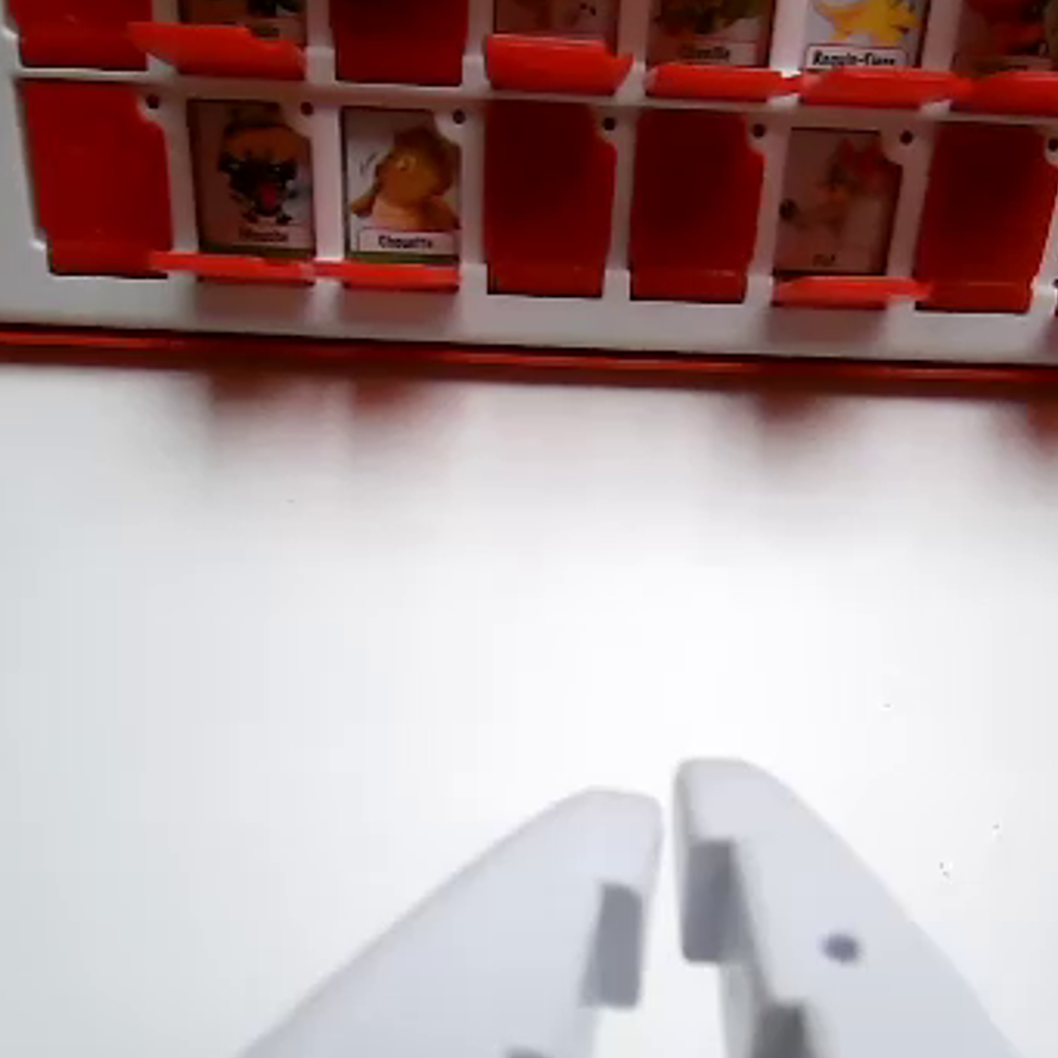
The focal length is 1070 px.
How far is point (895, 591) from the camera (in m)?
0.234
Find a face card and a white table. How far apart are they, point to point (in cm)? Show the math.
Face card: pixel (265, 184), depth ≈ 23.3 cm
White table: pixel (482, 600), depth ≈ 23.0 cm
Offset in the image plane ≈ 10.2 cm
Depth offset = 23.3 − 23.0 = 0.3 cm
Distance = √(offset in the image plane² + depth offset²) = √(10.2² + 0.3²) = 10.2 cm
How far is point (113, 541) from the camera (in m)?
0.232
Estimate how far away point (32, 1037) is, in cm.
19.5
